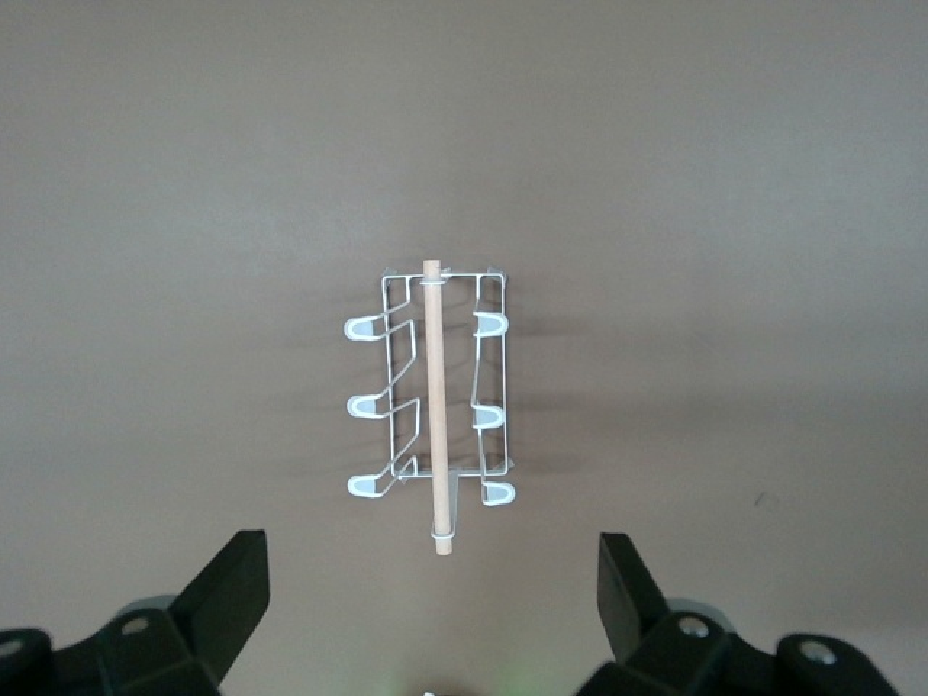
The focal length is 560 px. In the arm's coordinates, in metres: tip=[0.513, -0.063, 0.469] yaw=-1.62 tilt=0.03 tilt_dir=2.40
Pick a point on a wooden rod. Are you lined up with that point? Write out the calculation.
Wooden rod: pixel (432, 267)
Spot straight below the gripper: (467, 363)
Offset right in the picture ≈ -0.022 m
Offset up in the picture ≈ 0.099 m
Picture right, in the arm's axes = (cos(yaw), sin(yaw)) = (cos(-1.62), sin(-1.62)) = (-0.049, -0.999)
Picture up, in the arm's axes = (-sin(yaw), cos(yaw)) = (0.999, -0.049)
Move = offset right × picture right + offset up × picture up = -0.022 × (-0.049, -0.999) + 0.099 × (0.999, -0.049) = (0.100, 0.017) m
New position = tip + move = (0.513, -0.063) + (0.100, 0.017) = (0.613, -0.046) m
Length of the move = √(0.100² + 0.017²) = 0.101 m
Lined up (within 0.02 m)? 0.101 ≥ 0.02, so no
